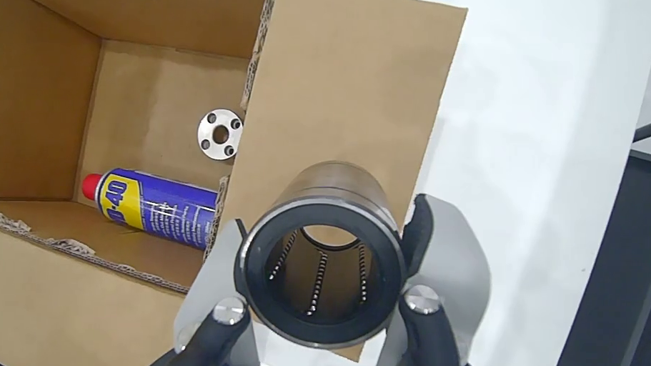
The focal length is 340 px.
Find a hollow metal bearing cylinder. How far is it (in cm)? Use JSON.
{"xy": [321, 267], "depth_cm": 13.8}
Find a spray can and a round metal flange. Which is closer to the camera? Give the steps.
Spray can: at (178, 212), depth ≈ 34.6 cm
Round metal flange: at (219, 131), depth ≈ 38.3 cm
Compare the depths: 34.6 < 38.3
Closer to the camera: spray can
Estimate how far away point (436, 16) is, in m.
0.195
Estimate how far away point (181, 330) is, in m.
0.089
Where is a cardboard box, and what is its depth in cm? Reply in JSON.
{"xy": [127, 0], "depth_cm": 30.1}
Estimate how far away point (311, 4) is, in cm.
21.6
